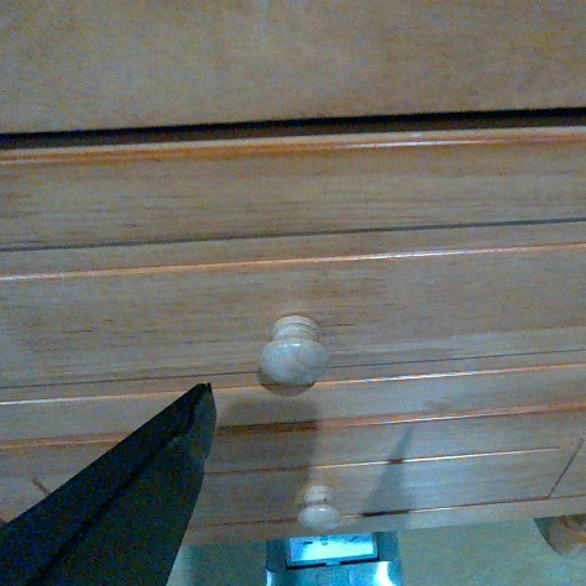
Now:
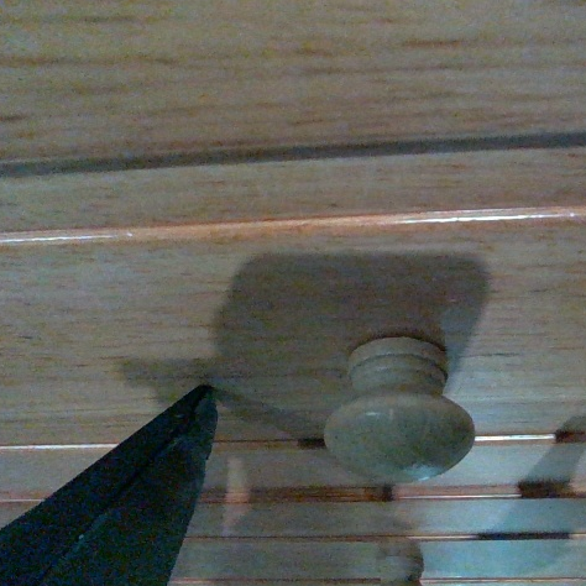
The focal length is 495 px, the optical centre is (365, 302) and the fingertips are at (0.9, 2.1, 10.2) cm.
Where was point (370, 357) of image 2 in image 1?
[280, 324]
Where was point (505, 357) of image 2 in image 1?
[347, 326]
